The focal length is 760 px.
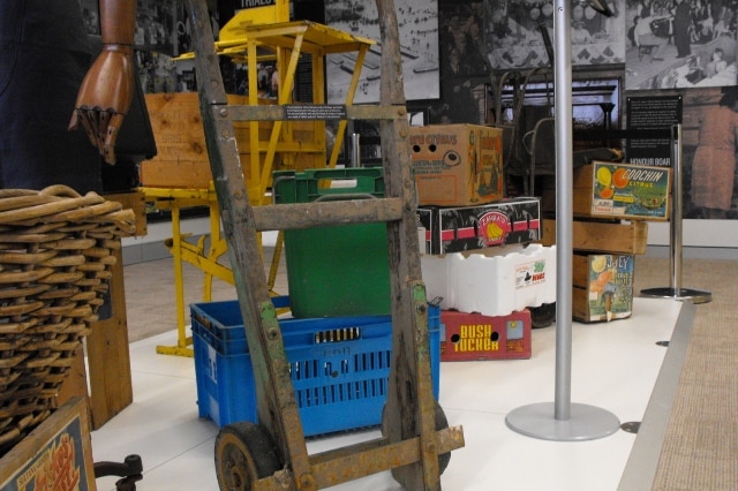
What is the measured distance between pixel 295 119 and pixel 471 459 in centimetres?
104

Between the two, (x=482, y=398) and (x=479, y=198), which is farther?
(x=479, y=198)

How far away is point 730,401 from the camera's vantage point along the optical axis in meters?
2.46

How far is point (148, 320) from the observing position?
4094 millimetres

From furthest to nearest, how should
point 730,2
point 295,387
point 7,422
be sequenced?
point 730,2
point 295,387
point 7,422

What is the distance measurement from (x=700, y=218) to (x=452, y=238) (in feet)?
12.6

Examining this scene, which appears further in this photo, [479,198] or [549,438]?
[479,198]

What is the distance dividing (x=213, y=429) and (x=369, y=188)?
0.89 meters

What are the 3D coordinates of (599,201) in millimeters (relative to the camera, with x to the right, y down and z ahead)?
(1133, -219, 3754)

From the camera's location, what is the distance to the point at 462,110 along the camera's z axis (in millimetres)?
6762

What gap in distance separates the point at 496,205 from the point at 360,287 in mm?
1165

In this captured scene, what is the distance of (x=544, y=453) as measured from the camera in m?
2.06

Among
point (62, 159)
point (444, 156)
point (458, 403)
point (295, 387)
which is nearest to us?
point (62, 159)

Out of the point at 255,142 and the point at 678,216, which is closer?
the point at 255,142

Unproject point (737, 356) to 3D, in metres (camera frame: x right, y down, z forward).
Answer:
(1.45, 0.44, 3.00)

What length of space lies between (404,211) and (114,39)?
0.70 meters

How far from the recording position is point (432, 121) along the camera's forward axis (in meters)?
6.89

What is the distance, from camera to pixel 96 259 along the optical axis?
998 mm

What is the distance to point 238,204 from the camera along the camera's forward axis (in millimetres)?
1571

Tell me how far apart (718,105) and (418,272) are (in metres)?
5.13

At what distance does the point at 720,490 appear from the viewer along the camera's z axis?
1.82 meters

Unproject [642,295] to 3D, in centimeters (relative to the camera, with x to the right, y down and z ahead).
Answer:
(158, 29, 439)

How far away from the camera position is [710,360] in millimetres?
2967
